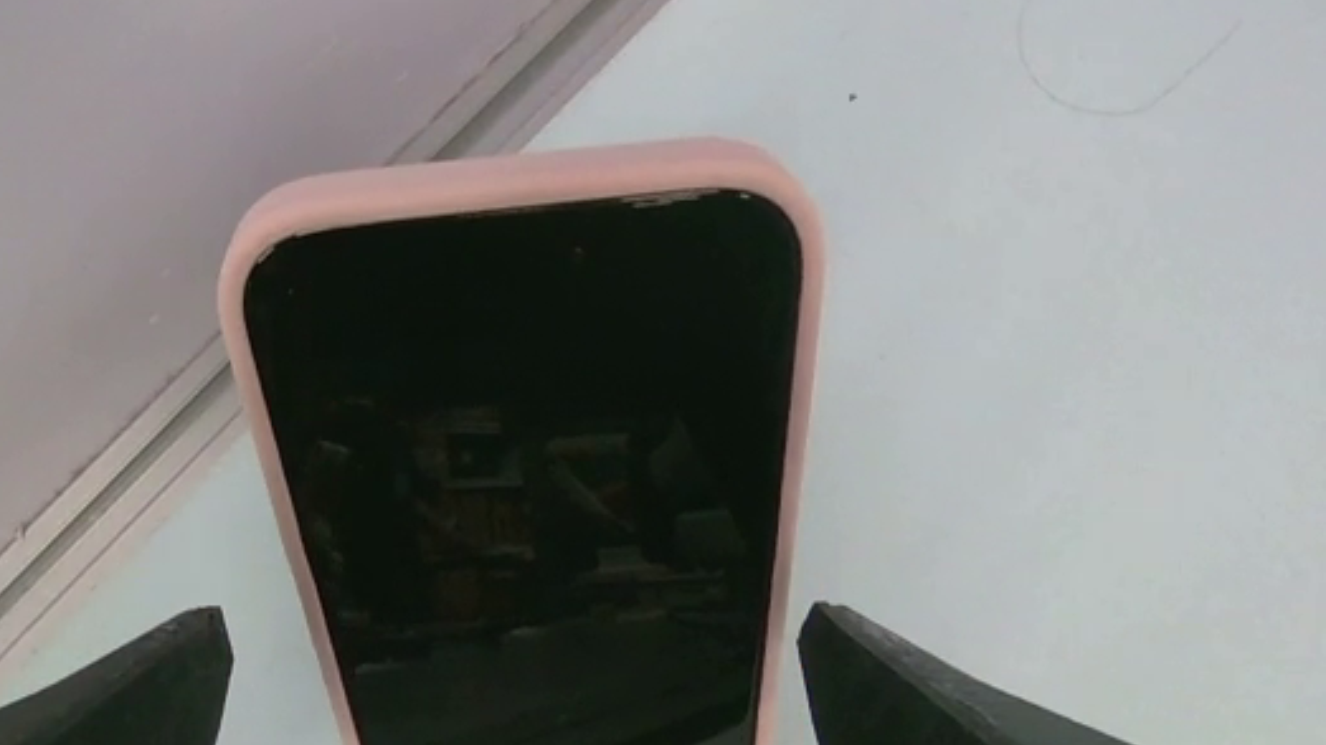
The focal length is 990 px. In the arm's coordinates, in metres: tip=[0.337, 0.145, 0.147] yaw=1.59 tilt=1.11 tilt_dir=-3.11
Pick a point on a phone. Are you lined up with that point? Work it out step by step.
Phone: at (523, 373)
Spot straight below the gripper: (511, 608)
Gap right in the image: about 0.003 m
Gap up in the image: about 0.027 m
Image right, in the arm's axes = (cos(yaw), sin(yaw)) = (cos(1.59), sin(1.59)) = (-0.019, 1.000)
Image up, in the arm's axes = (-sin(yaw), cos(yaw)) = (-1.000, -0.019)
Move = gap right * image right + gap up * image up = 0.003 * (-0.019, 1.000) + 0.027 * (-1.000, -0.019) = (-0.027, 0.002) m
New position = tip + move = (0.337, 0.145) + (-0.027, 0.002) = (0.310, 0.147) m
Distance to move = sqrt((-0.027)^2 + 0.002^2) = 0.027 m
Lined up (within 0.02 m)? 0.027 >= 0.02, so no
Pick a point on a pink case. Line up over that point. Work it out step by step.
Pink case: at (541, 178)
Spot straight below the gripper: (511, 608)
Gap right in the image: about 0.006 m
Gap up in the image: about 0.043 m
Image right, in the arm's axes = (cos(yaw), sin(yaw)) = (cos(1.59), sin(1.59)) = (-0.019, 1.000)
Image up, in the arm's axes = (-sin(yaw), cos(yaw)) = (-1.000, -0.019)
Move = gap right * image right + gap up * image up = 0.006 * (-0.019, 1.000) + 0.043 * (-1.000, -0.019) = (-0.043, 0.005) m
New position = tip + move = (0.337, 0.145) + (-0.043, 0.005) = (0.294, 0.150) m
Distance to move = sqrt((-0.043)^2 + 0.005^2) = 0.043 m
Lined up to begin with (within 0.02 m)? 0.043 >= 0.02, so no
